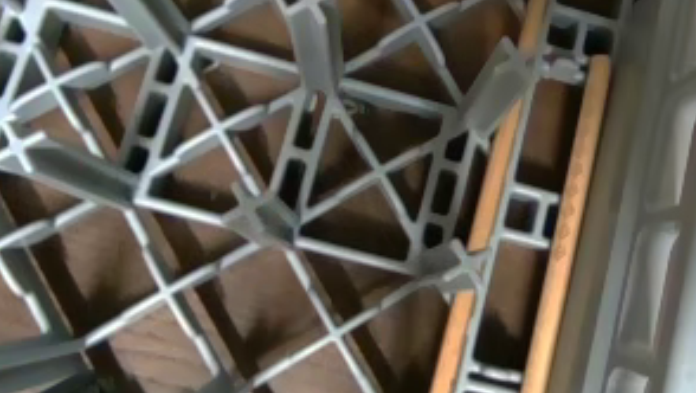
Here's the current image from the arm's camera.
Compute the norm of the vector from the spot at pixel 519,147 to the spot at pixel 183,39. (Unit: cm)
Approx. 11.7 cm

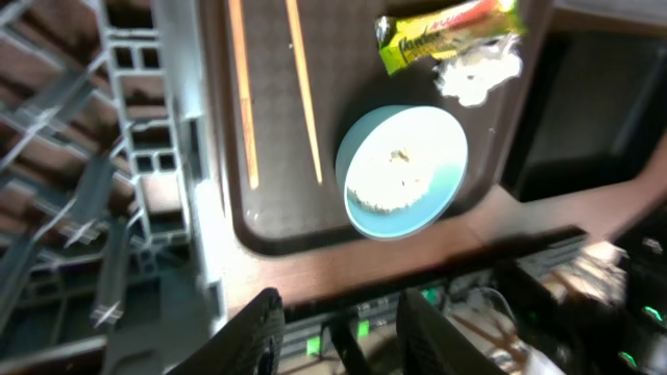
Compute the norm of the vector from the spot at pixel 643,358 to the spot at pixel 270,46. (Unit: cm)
Approx. 42.0 cm

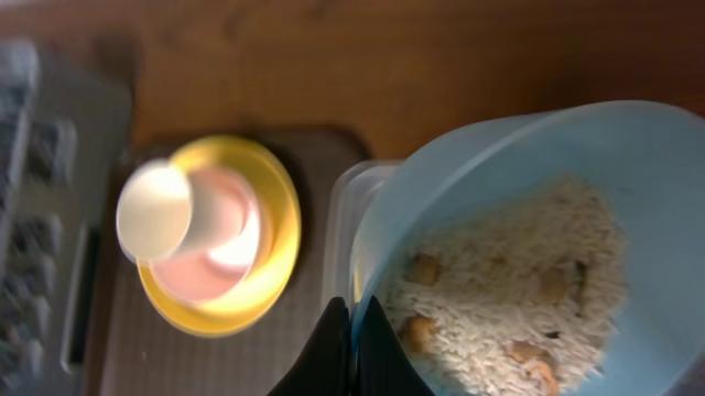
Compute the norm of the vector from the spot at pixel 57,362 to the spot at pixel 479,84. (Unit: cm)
Approx. 48.1 cm

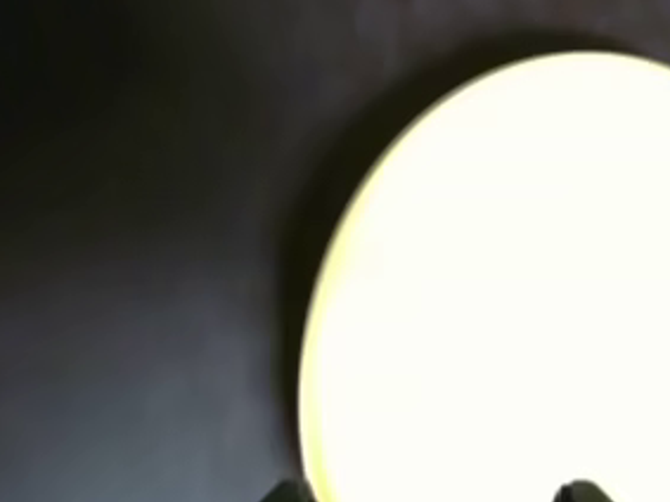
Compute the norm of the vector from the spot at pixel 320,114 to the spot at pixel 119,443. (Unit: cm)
Approx. 9.9 cm

